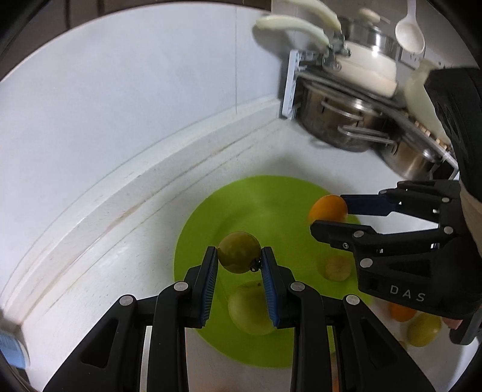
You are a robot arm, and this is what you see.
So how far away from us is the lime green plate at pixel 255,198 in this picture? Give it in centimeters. It's roughly 22.7 centimetres from the lens.
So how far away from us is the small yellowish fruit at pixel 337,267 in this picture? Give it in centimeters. It's roughly 15.7 centimetres from the lens.
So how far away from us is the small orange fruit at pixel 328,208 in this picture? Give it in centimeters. It's roughly 13.9 centimetres from the lens.
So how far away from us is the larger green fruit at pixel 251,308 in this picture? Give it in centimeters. It's roughly 11.8 centimetres from the lens.
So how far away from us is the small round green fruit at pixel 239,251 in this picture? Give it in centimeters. It's roughly 11.0 centimetres from the lens.
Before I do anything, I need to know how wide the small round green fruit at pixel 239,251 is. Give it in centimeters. Probably around 2.8 centimetres.
